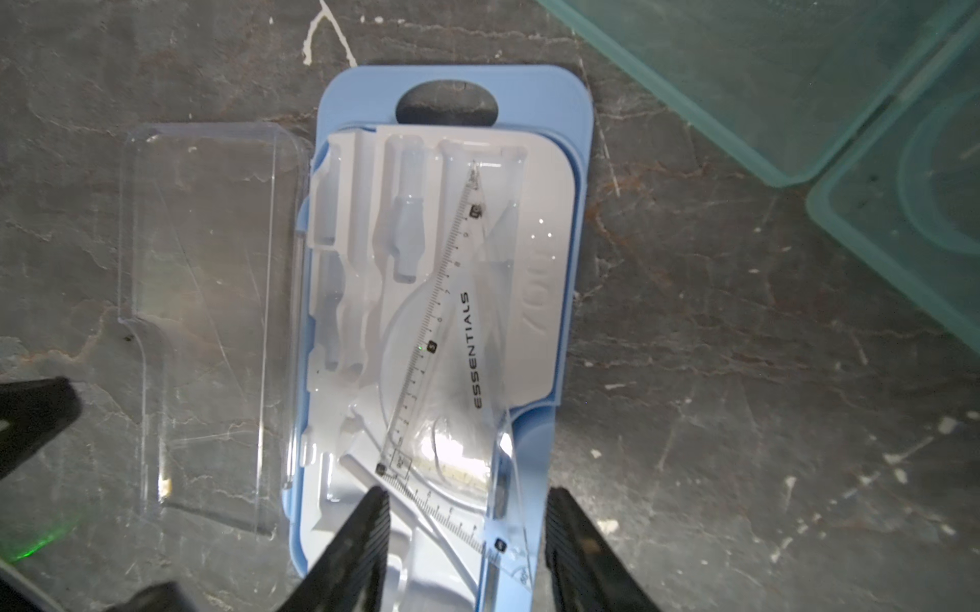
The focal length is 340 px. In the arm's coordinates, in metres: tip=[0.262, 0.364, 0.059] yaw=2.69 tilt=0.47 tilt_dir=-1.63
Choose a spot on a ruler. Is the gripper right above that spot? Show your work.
Ruler: at (474, 519)
Spot straight below the gripper: (489, 454)
Gap right in the picture: about -0.006 m
Gap up in the picture: about -0.025 m
Picture right, in the arm's axes = (cos(yaw), sin(yaw)) = (cos(2.69), sin(2.69)) = (-0.900, 0.436)
Picture up, in the arm's axes = (-sin(yaw), cos(yaw)) = (-0.436, -0.900)
Move = gap right * picture right + gap up * picture up = -0.006 * (-0.900, 0.436) + (-0.025) * (-0.436, -0.900) = (0.016, 0.020) m
Goal = tip + move = (0.262, 0.364) + (0.016, 0.020) = (0.278, 0.384) m
Distance to move = sqrt(0.016^2 + 0.020^2) = 0.026 m
Lined up (within 0.02 m)? 0.026 >= 0.02, so no
